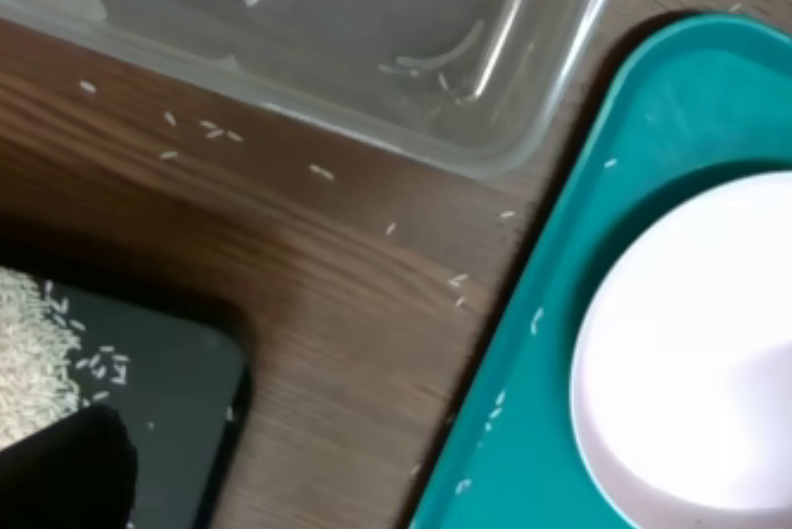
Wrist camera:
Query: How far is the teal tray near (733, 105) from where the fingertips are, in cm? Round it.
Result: About 27cm
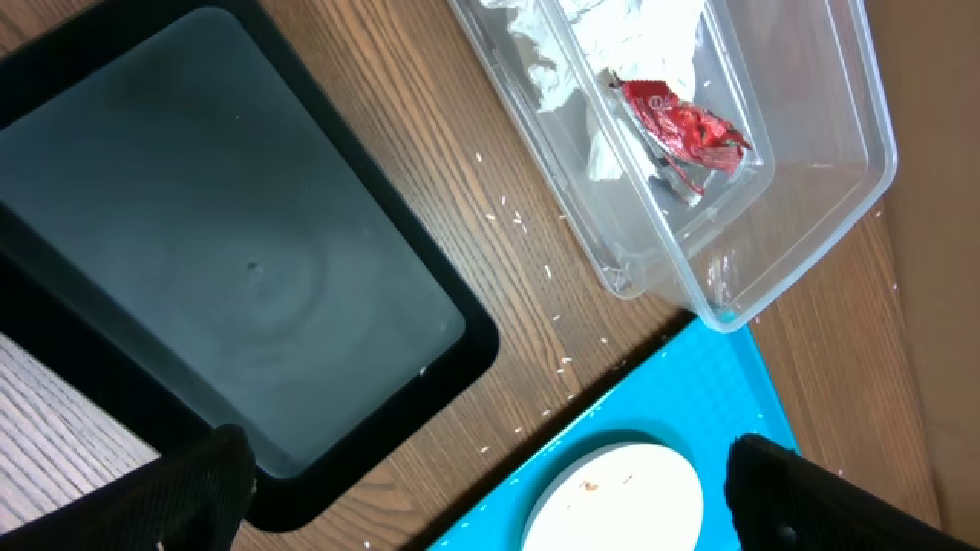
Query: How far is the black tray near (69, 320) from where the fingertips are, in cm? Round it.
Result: About 28cm
